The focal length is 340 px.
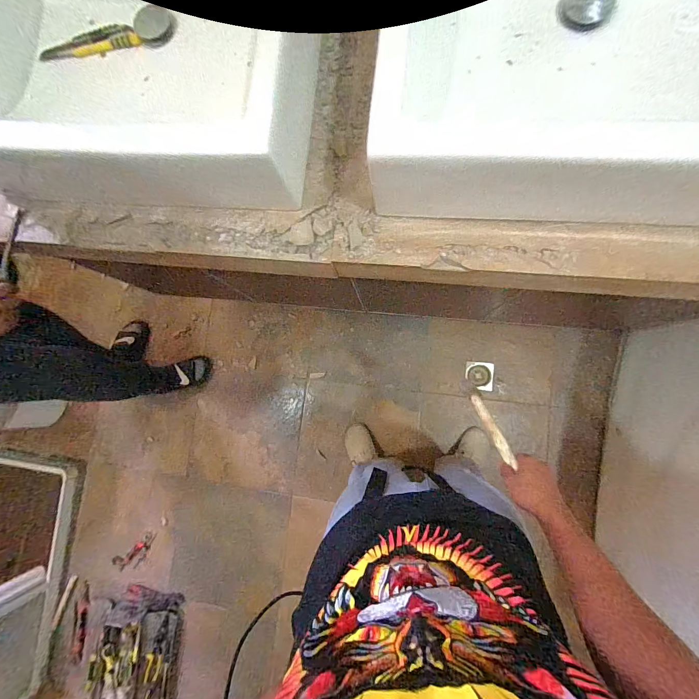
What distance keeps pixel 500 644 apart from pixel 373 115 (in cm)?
52.5

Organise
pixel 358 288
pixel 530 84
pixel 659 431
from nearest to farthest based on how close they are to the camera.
pixel 530 84, pixel 659 431, pixel 358 288

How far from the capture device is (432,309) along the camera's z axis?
1305 millimetres

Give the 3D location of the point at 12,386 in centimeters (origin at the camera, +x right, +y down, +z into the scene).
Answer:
(-124.9, 13.5, 123.4)

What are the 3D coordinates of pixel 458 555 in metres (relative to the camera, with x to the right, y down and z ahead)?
(0.112, 0.213, 0.348)

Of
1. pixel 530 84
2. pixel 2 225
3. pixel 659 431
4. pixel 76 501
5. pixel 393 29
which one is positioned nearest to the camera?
pixel 393 29

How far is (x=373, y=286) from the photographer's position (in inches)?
52.13

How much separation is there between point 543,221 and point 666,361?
759 millimetres

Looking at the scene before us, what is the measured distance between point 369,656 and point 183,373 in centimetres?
140.7

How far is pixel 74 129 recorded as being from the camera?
0.664 meters

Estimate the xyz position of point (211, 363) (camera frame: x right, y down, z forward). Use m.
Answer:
(-0.598, 0.062, 1.444)

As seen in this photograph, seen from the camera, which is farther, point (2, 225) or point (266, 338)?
point (266, 338)

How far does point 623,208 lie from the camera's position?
49.0 cm

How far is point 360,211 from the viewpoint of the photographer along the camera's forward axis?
0.560 meters

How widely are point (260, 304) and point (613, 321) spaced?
1339 millimetres

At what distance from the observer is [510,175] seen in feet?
1.606

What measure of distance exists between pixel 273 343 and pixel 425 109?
1.092 meters

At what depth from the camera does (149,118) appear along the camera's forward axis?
68.6cm

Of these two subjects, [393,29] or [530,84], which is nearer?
[393,29]

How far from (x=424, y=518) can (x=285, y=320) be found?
104.5 centimetres

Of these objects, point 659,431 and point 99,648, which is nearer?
point 659,431

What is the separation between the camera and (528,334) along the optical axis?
1255mm

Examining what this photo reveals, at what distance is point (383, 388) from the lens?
4.415ft
